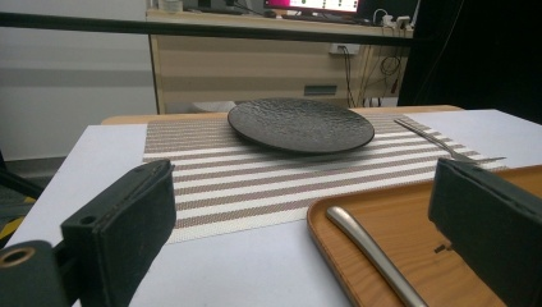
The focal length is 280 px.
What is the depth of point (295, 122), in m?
0.428
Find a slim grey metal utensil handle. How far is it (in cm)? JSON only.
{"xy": [339, 215], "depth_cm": 23.6}
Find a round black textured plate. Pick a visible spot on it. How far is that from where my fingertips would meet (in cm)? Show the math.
Where the fingertips would meet: at (295, 171), depth: about 11.4 cm
Round black textured plate: at (295, 124), depth: about 42.2 cm
Forward = object depth - fingertip depth = 42.2 - 11.4 = 30.8 cm
Right of the fingertips: about 2.7 cm
Down from the fingertips: about -5.0 cm
Straight-line distance = sqrt(forward^2 + right^2 + down^2) = sqrt(30.8^2 + 2.7^2 + (-5.0)^2) = 31.3 cm
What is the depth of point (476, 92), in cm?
137.6
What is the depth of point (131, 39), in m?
1.186
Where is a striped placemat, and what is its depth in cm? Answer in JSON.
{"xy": [249, 186], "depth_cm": 28.0}
